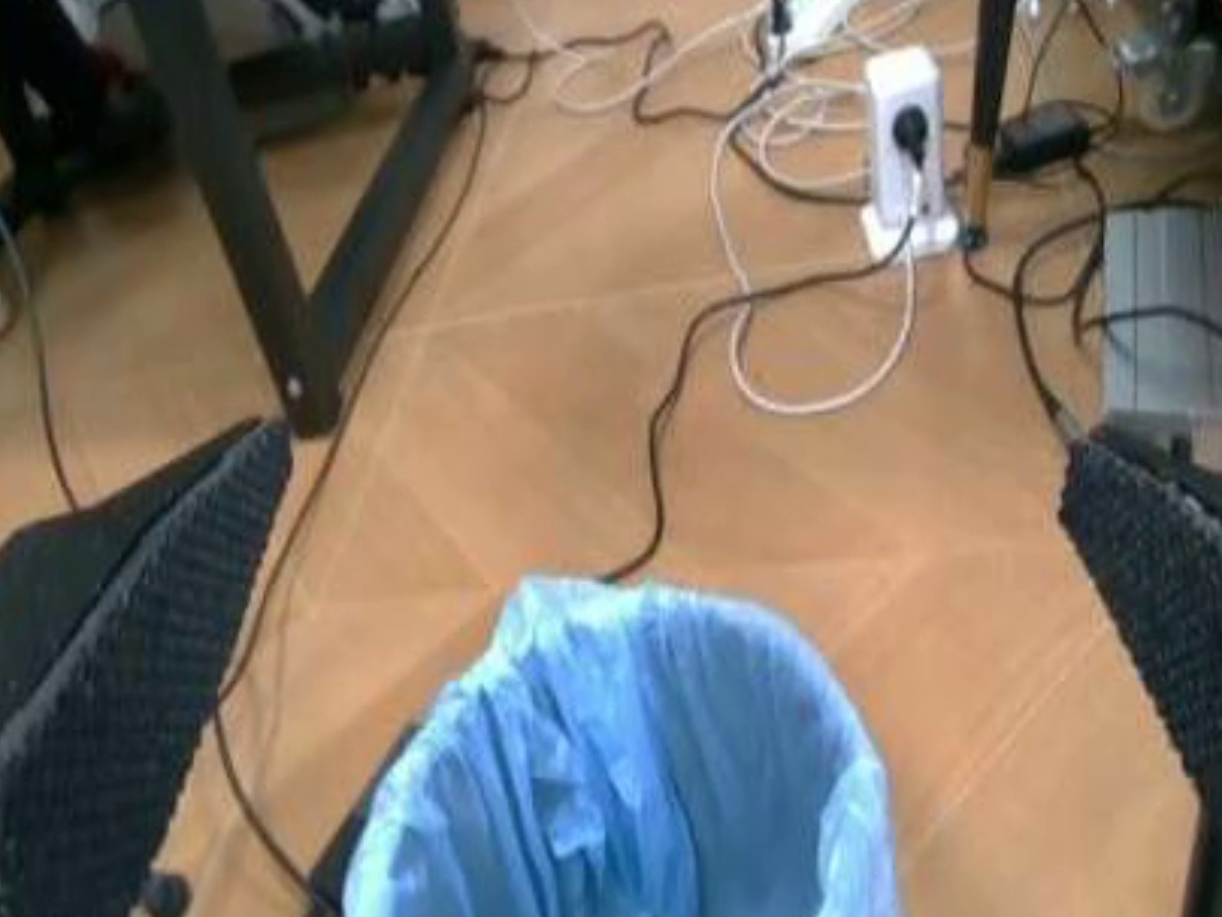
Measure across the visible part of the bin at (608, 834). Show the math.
Actual size ≈ 25.1 cm
Edges: (352, 832), (894, 837)
Apparent size = √((894 - 352)² + (837 - 832)²) = 542 px
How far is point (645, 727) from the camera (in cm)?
51.9
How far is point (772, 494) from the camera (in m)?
0.906
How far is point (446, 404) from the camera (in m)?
1.138
